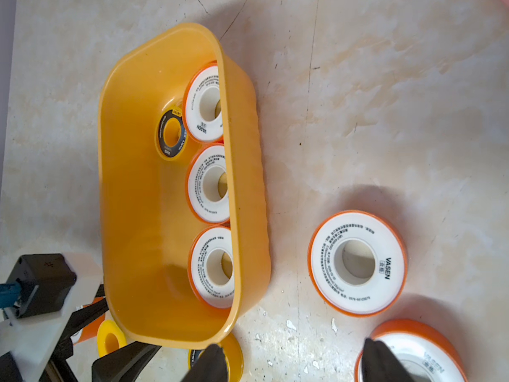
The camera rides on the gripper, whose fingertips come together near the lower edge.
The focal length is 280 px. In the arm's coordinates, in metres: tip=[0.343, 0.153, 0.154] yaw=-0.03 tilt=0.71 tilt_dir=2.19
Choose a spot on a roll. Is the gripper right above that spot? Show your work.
Roll: pixel (356, 254)
Where the gripper would land: (372, 288)
Offset right in the picture ≈ -0.018 m
Offset up in the picture ≈ 0.019 m
Picture right, in the arm's axes = (cos(yaw), sin(yaw)) = (cos(-0.03), sin(-0.03)) = (1.000, -0.030)
Picture up, in the arm's axes = (-sin(yaw), cos(yaw)) = (0.030, 1.000)
Move = offset right × picture right + offset up × picture up = -0.018 × (1.000, -0.030) + 0.019 × (0.030, 1.000) = (-0.017, 0.020) m
Goal = tip + move = (0.343, 0.153) + (-0.017, 0.020) = (0.326, 0.173) m
Length of the move = √((-0.017)² + 0.020²) = 0.026 m
Lined up (within 0.02 m)? 0.026 ≥ 0.02, so no
